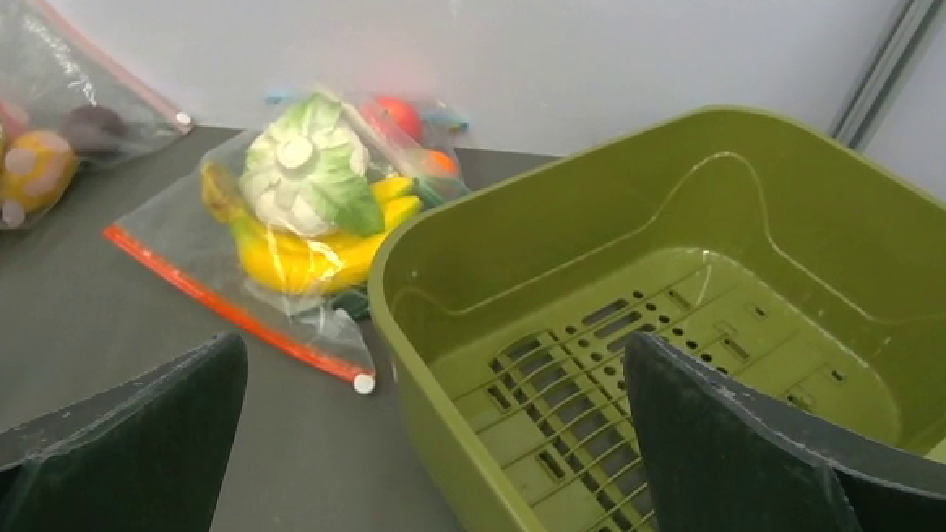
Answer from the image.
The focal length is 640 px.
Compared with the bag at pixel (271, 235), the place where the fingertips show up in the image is lower.
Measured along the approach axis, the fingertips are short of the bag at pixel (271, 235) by 28.0 centimeters.
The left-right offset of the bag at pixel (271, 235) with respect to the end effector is 14.5 centimeters to the left.
